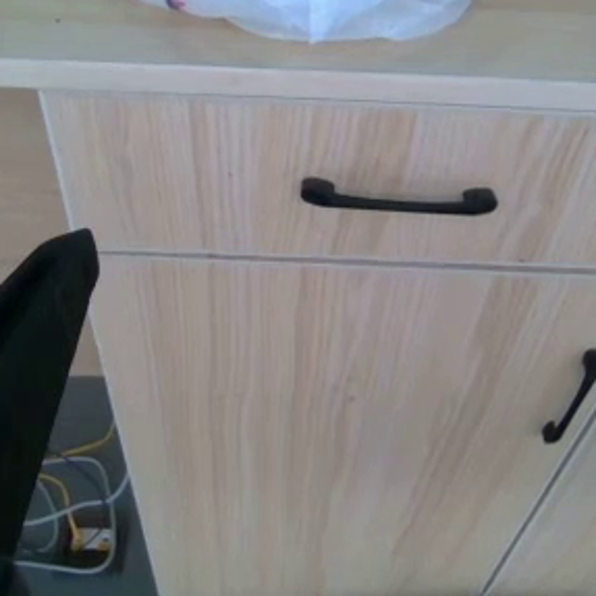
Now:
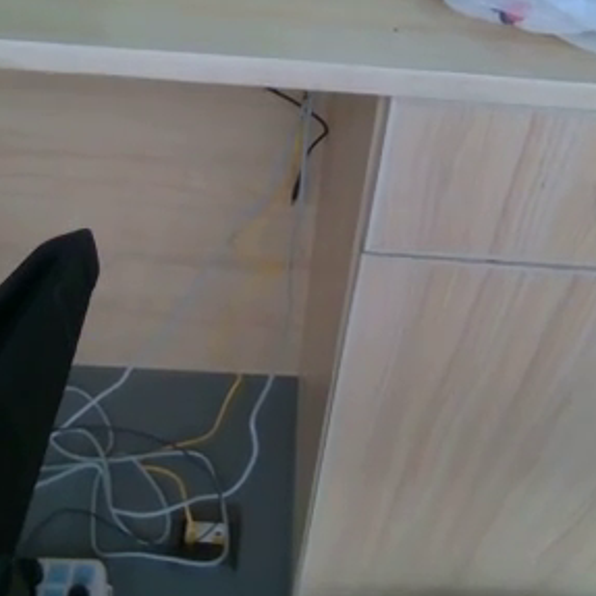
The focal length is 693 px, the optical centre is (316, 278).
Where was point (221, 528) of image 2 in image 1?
[107, 534]
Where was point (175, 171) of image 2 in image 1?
[34, 175]
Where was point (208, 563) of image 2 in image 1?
[92, 570]
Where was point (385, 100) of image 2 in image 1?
[34, 93]
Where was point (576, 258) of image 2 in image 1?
[295, 250]
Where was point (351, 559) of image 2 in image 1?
[198, 563]
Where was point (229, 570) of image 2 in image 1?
[115, 576]
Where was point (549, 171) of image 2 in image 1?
[229, 160]
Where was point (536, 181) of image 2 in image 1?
[222, 171]
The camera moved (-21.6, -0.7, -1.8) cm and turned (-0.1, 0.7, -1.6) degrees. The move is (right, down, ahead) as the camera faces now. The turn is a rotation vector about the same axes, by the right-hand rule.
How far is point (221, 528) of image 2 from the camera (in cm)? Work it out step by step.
In image 1: (107, 534)
Lens distortion: small
Corrected for the turn = (107, 534) rotated by (0.1, -0.7, 1.6) degrees = (91, 528)
Shift in x = 91 - 221 = -130 px
Pixels from centre = 91 - 316 = -225 px
Depth = (focal length * move right - pixels from centre * move ahead) / shift = (693 * (-21.6) - (-225) * (-1.8)) / (-130) = (-14968.8 - 405) / (-130) = -15373.8 / (-130) = 118.3 cm
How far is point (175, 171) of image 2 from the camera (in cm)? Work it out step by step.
In image 1: (34, 175)
Lens distortion: small
Corrected for the turn = (34, 175) rotated by (0.1, -0.7, 1.6) degrees = (27, 165)
Shift in x = 27 - 175 = -148 px
Pixels from centre = 27 - 316 = -289 px
Depth = (focal length * move right - pixels from centre * move ahead) / shift = (693 * (-21.6) - (-289) * (-1.8)) / (-148) = (-14968.8 - 520.2) / (-148) = -15489 / (-148) = 104.7 cm
